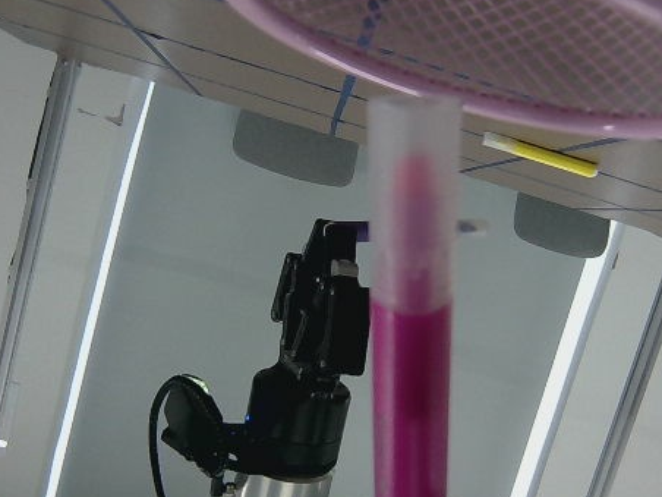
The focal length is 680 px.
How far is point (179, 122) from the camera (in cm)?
240.9
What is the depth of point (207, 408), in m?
0.49
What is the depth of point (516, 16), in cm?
15.9
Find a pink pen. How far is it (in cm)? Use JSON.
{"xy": [413, 131], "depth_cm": 12.2}
